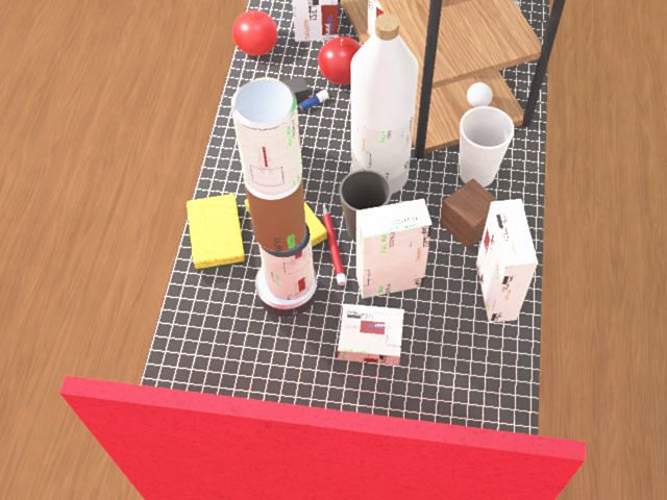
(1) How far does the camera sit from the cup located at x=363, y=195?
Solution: 1.23 metres
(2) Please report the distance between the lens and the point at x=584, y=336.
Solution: 2.15 metres
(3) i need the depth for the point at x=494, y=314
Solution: 1.15 metres
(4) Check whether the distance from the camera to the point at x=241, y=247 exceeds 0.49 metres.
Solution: Yes
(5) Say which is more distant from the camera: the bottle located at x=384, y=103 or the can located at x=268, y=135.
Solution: The bottle
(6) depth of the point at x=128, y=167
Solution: 2.45 metres
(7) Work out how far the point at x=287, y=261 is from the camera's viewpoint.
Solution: 1.07 metres
